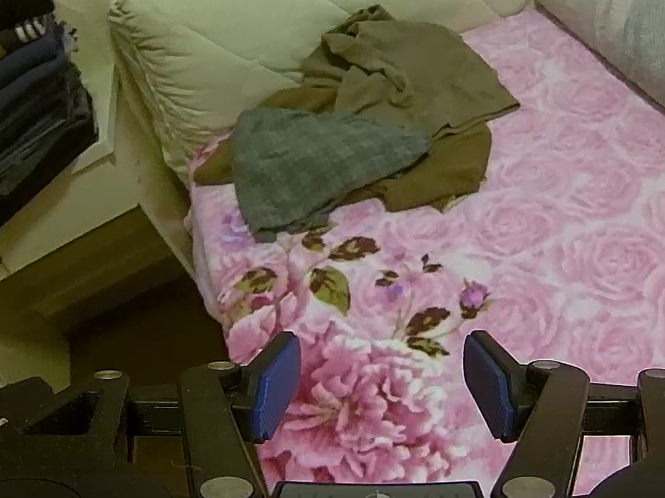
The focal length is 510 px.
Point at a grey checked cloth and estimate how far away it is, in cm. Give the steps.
Location: (309, 162)
Opposite edges: (233, 182), (399, 127)
Size in the image = sqrt((399 - 233)^2 + (182 - 127)^2) = 175 px
Actual size ≈ 26.7 cm
Depth = focal length * actual size / size in the image = 510 * 26.7 / 175 = 77.8 cm
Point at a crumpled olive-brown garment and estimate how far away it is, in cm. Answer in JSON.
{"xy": [413, 72], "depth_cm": 86.4}
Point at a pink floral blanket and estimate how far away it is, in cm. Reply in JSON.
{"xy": [619, 265], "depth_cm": 58.0}
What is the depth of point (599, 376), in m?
0.490
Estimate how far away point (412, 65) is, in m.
0.872
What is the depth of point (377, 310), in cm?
60.2
